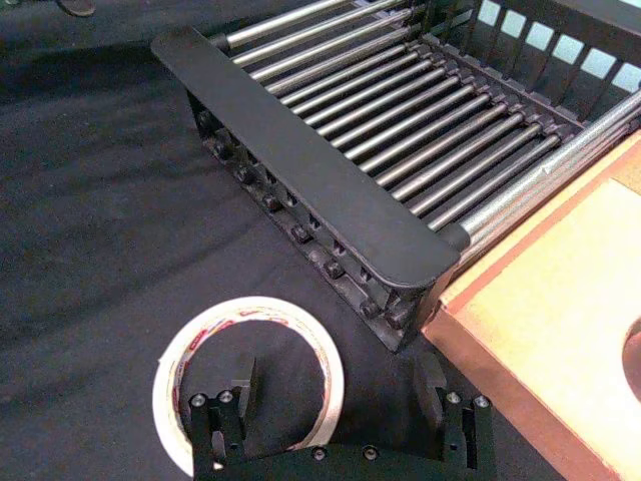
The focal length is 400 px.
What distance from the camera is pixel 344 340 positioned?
0.711ft

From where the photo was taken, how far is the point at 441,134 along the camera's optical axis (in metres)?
0.308

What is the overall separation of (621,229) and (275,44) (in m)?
0.265

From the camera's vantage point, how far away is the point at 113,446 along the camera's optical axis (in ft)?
0.608

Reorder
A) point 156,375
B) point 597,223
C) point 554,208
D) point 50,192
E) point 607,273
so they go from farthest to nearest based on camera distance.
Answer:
point 50,192 > point 597,223 > point 607,273 > point 554,208 > point 156,375

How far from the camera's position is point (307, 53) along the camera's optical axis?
301 millimetres

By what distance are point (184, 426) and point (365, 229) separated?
0.131 m

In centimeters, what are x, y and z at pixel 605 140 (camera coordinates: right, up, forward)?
(16.2, 6.1, 22.4)

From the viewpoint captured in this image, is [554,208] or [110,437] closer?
[110,437]

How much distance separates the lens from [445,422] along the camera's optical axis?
149 mm

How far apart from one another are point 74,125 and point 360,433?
324 mm

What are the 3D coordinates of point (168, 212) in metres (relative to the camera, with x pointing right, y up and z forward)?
(-0.106, 0.023, 0.269)

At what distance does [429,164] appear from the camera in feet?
0.947

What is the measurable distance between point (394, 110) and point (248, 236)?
0.153 metres

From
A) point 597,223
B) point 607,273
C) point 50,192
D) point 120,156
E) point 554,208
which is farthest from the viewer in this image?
point 120,156

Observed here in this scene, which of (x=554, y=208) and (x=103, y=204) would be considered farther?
(x=103, y=204)

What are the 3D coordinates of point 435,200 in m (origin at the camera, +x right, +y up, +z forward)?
(0.073, 0.030, 0.257)

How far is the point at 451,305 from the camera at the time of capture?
0.628 ft

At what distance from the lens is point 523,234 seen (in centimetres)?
20.7

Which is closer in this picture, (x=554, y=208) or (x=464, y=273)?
(x=464, y=273)

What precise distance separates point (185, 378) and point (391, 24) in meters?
0.317

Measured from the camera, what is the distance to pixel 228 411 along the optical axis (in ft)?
0.491

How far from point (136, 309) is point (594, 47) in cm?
33.2
